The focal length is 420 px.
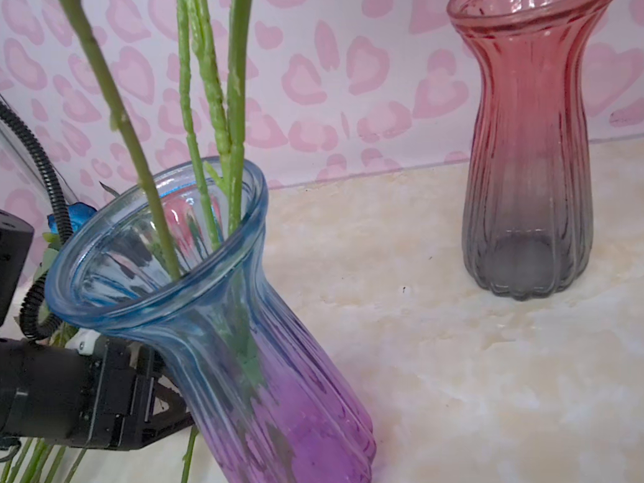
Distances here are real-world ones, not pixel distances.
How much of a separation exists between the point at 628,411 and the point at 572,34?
0.23m

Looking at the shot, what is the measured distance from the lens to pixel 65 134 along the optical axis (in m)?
0.76

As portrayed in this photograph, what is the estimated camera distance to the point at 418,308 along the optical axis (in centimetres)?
39.3

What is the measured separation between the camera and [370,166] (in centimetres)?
63.8

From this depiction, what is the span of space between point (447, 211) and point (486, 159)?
16.5cm

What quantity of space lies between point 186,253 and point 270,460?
0.11m

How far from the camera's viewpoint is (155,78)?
651 mm

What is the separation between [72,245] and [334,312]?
10.74 inches

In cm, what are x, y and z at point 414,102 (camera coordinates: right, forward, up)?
(12.0, 56.7, 16.6)

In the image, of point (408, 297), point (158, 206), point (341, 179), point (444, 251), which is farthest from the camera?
point (341, 179)

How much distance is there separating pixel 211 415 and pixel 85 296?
0.258ft

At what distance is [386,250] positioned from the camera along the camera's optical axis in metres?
0.47

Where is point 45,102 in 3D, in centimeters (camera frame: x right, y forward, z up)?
(-46.9, 73.3, 21.6)

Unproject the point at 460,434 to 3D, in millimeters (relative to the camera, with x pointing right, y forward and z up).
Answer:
(100, 291, -132)

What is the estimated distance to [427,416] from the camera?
30.8cm

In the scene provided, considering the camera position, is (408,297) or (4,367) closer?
(4,367)

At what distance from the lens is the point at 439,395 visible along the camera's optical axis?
319mm

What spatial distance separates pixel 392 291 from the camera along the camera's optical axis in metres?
0.42

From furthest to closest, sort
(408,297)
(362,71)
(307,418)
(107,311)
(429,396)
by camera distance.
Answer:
(362,71), (408,297), (429,396), (307,418), (107,311)

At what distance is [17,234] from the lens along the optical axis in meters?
0.22

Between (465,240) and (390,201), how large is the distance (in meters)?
0.17

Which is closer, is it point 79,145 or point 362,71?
point 362,71

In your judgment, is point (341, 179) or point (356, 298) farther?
point (341, 179)
